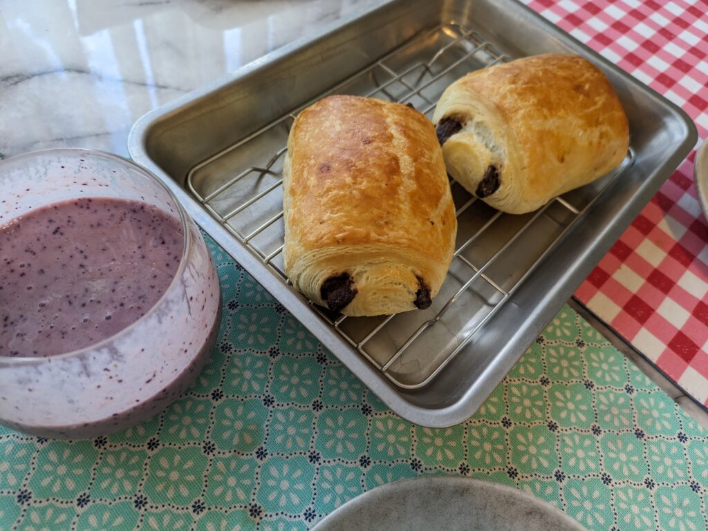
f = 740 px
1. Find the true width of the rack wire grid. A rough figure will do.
roughly 15 centimeters
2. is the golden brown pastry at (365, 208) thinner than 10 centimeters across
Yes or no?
yes
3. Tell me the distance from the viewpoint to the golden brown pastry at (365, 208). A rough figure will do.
Roughly 30 centimeters from the viewpoint.
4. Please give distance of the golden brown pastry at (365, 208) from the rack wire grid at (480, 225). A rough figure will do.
It's about 9 centimeters.
